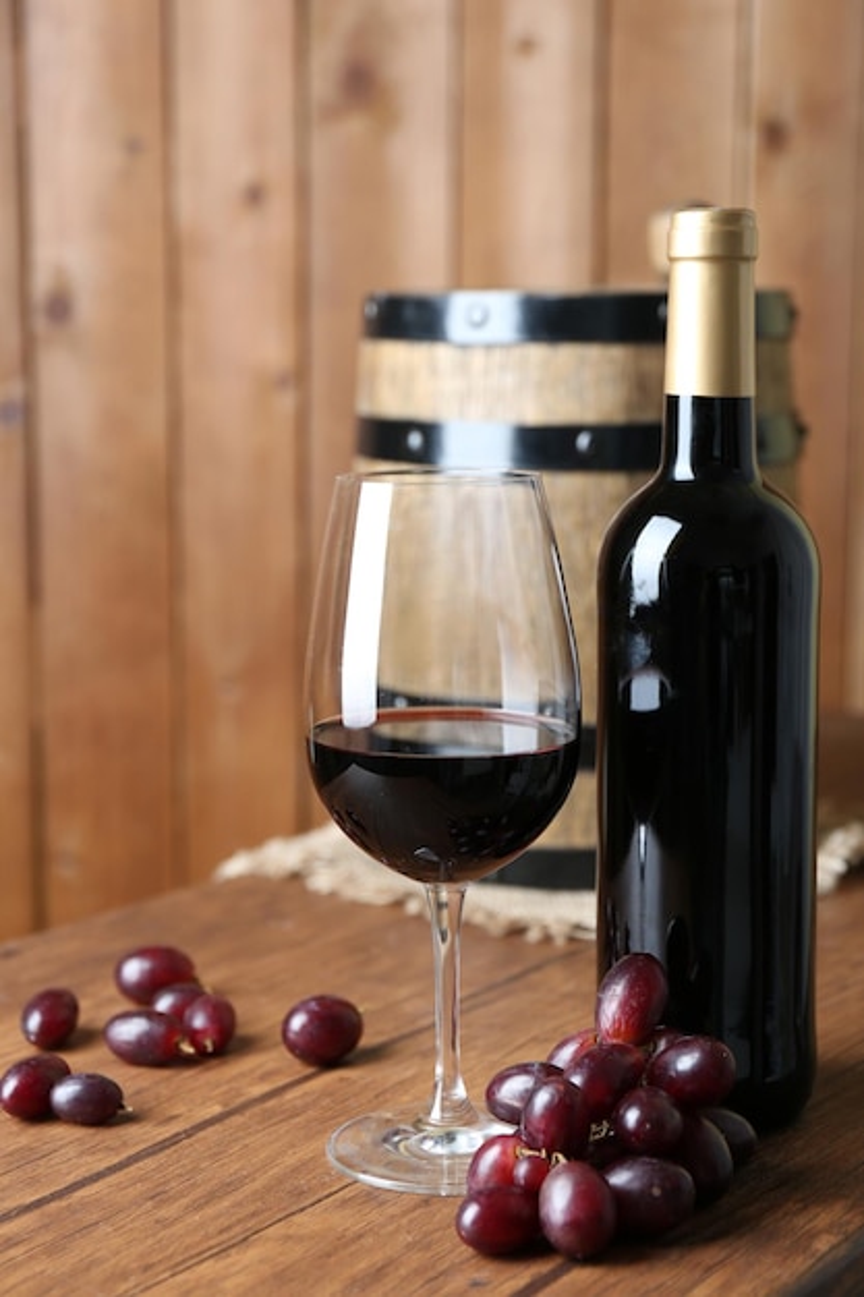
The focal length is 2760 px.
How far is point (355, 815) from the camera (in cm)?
86.4
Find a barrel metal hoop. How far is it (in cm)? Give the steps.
Pixel: (512, 444)
Endpoints: (357, 440), (657, 450)
Apparent size = √((657 − 357)² + (450 − 440)²) = 300 px
Real size ≈ 12.8 cm
Distance = focal length × real size ÷ apparent size = 2760 × 12.8 ÷ 300 = 117.8 cm
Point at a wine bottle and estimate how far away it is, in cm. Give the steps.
Pixel: (715, 699)
Endpoints: (697, 214), (740, 1109)
Apparent size = √((740 − 697)² + (1109 − 214)²) = 896 px
Real size ≈ 28.3 cm
Distance = focal length × real size ÷ apparent size = 2760 × 28.3 ÷ 896 = 87.2 cm
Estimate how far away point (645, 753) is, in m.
0.878
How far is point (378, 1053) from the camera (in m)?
0.969
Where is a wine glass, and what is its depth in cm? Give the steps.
Pixel: (438, 736)
Endpoints: (425, 1190), (450, 475)
Apparent size = √((450 − 425)² + (1190 − 475)²) = 715 px
Real size ≈ 22.1 cm
Distance = focal length × real size ÷ apparent size = 2760 × 22.1 ÷ 715 = 85.3 cm
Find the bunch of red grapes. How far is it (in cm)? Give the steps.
Pixel: (608, 1130)
Endpoints: (481, 1252), (711, 1036)
Apparent size = √((711 − 481)² + (1252 − 1036)²) = 316 px
Real size ≈ 9.3 cm
Distance = focal length × real size ÷ apparent size = 2760 × 9.3 ÷ 316 = 81.2 cm
